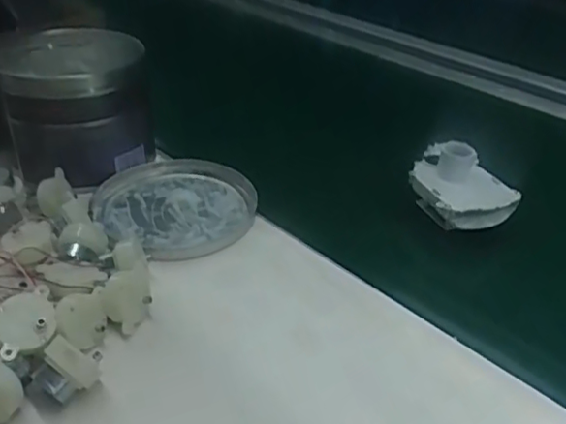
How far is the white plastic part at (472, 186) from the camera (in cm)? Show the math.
Opposite edges: (425, 151), (502, 223)
Physical span ≈ 8.8 cm
Span in pixels = √((502 - 425)² + (223 - 151)²) = 105 px
Focal length ≈ 610 px
Depth = focal length × physical span / span in pixels = 610 × 8.8 / 105 = 51.1 cm
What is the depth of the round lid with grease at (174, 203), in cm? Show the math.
Opposite edges: (92, 218), (258, 196)
Physical span ≈ 13.6 cm
Span in pixels = √((258 - 92)² + (218 - 196)²) = 167 px
Depth = focal length × physical span / span in pixels = 610 × 13.6 / 167 = 49.7 cm
